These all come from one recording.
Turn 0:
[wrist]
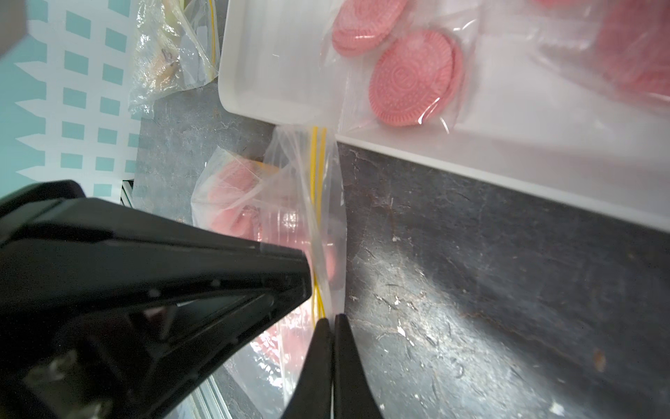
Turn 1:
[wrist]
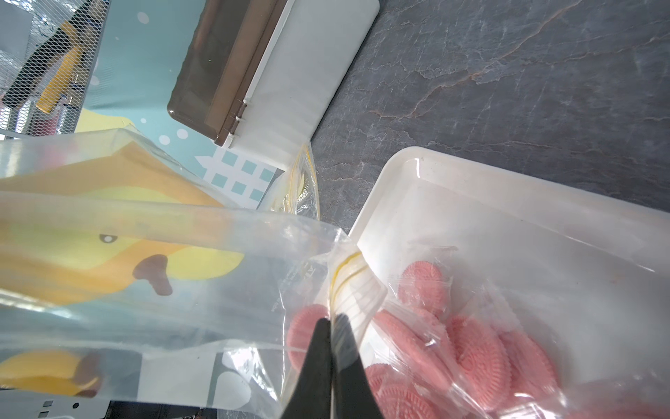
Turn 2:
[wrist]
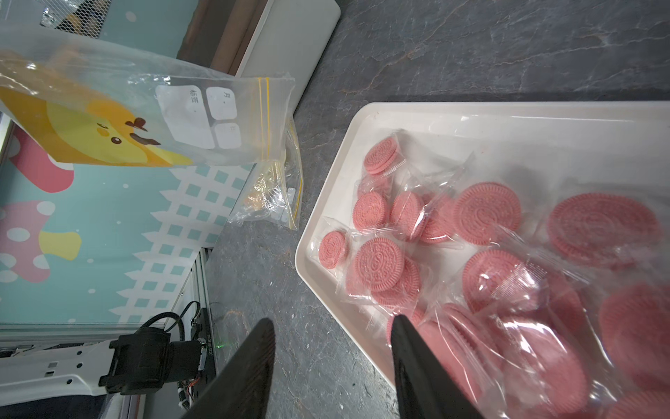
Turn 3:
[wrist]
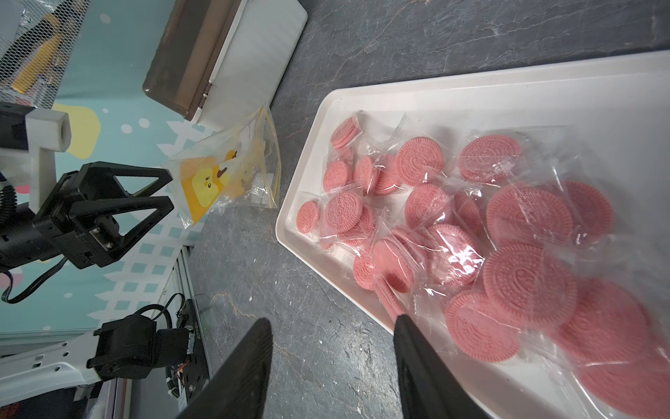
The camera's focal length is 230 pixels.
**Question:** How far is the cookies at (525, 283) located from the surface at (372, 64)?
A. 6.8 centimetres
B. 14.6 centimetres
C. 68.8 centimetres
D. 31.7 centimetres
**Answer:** D.

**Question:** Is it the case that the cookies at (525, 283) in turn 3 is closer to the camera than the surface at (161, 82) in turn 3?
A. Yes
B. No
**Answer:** A.

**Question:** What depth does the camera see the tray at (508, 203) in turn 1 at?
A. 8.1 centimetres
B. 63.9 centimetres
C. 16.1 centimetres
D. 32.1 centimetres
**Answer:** C.

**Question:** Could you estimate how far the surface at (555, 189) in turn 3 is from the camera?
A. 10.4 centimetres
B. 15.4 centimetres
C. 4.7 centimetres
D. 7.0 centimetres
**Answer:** B.

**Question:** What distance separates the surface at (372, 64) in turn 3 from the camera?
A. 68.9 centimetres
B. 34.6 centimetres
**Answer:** B.

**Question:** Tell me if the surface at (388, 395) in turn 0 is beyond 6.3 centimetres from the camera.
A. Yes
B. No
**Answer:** A.

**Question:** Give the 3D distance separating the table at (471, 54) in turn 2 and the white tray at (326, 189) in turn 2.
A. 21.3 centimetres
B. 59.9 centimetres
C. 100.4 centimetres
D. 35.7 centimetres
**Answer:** A.

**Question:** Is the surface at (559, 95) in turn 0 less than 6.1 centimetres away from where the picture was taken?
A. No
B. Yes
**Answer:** A.

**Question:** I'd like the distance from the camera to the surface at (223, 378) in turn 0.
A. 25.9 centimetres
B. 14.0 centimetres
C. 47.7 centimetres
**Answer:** A.

